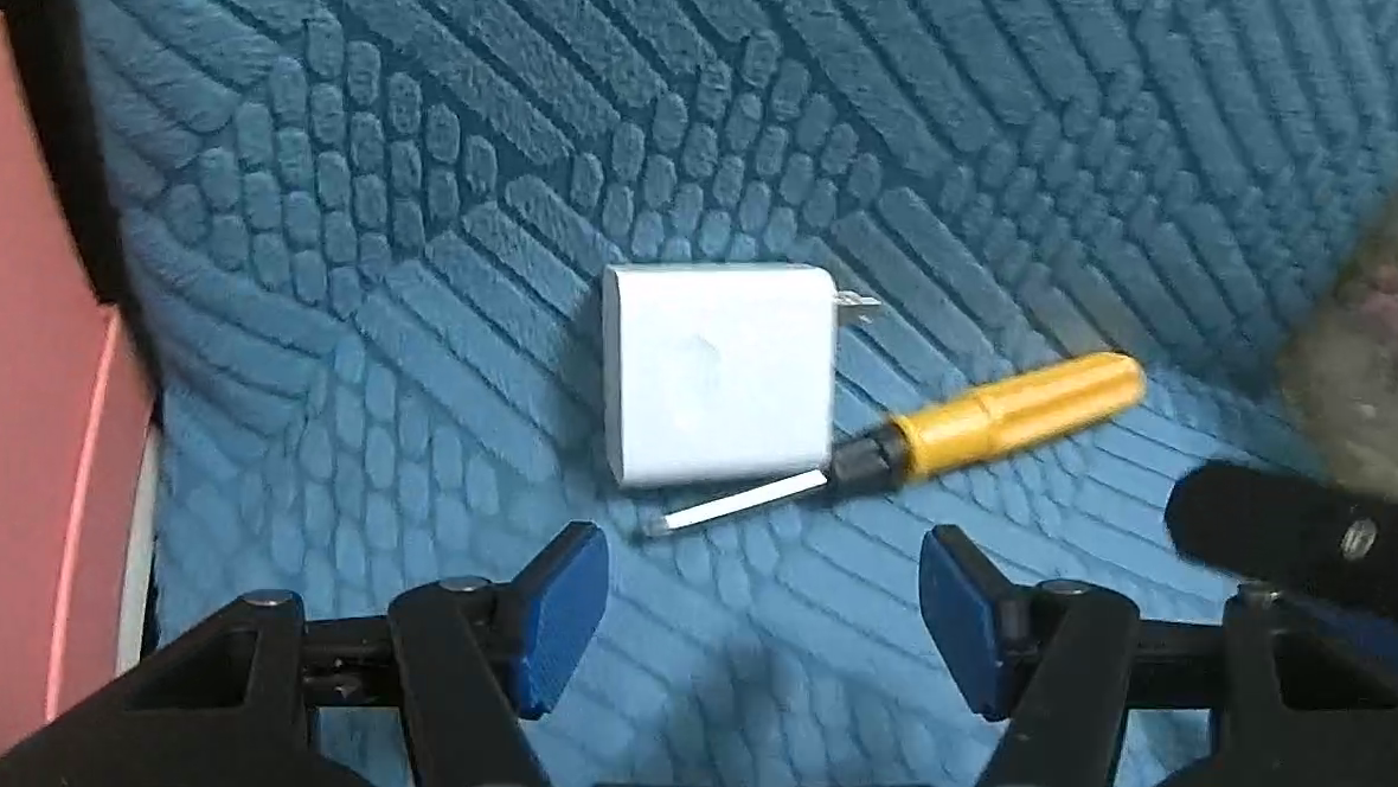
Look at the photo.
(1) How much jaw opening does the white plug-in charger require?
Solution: roughly 0.056 metres
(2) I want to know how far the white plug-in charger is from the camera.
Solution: roughly 0.210 metres
